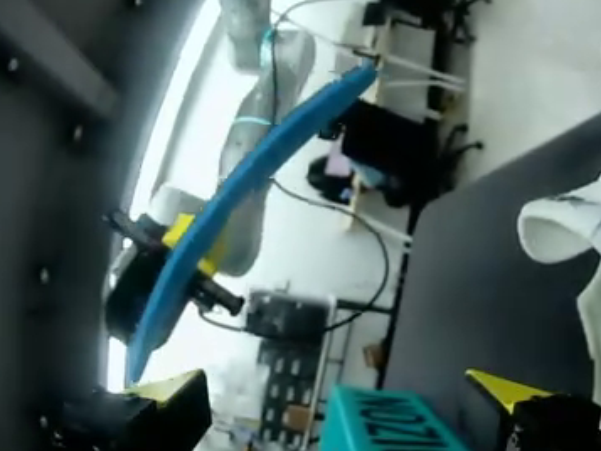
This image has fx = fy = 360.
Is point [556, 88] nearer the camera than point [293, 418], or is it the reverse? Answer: Point [556, 88].
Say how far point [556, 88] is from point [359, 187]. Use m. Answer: 1.58 m.
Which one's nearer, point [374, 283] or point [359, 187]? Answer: Point [359, 187].
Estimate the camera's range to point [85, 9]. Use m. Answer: 2.24 m.
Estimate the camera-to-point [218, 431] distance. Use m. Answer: 3.00 m.
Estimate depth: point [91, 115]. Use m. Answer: 2.66 m.
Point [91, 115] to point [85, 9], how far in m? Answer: 0.98 m.
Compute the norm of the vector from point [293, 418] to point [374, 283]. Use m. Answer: 1.36 m.
